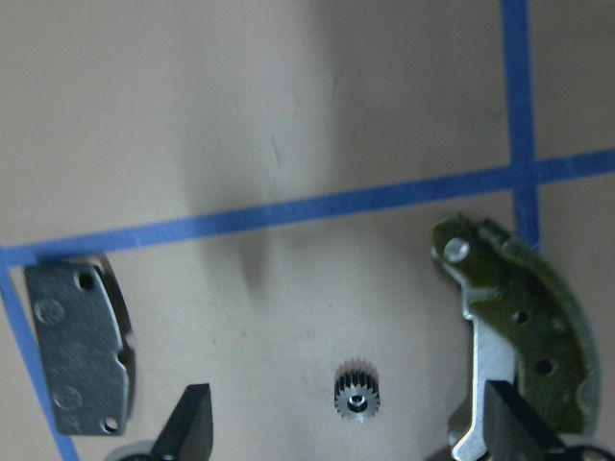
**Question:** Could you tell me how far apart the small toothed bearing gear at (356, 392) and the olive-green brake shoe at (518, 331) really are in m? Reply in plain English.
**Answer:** The olive-green brake shoe at (518, 331) lies at a distance from the small toothed bearing gear at (356, 392) of about 0.077 metres.

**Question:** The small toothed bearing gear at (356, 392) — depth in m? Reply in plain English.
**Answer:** The distance between the camera and the small toothed bearing gear at (356, 392) comes out to 0.210 metres.

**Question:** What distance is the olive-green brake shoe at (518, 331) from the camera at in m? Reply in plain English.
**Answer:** From the lens, the olive-green brake shoe at (518, 331) is about 0.186 metres away.

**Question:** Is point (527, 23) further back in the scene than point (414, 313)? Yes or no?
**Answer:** no

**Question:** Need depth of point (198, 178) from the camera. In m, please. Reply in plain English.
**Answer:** The range from the camera to point (198, 178) is 0.195 metres.

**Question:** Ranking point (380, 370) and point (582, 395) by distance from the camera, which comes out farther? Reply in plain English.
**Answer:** Measured from the camera, the farther of point (380, 370) and point (582, 395) is point (380, 370).

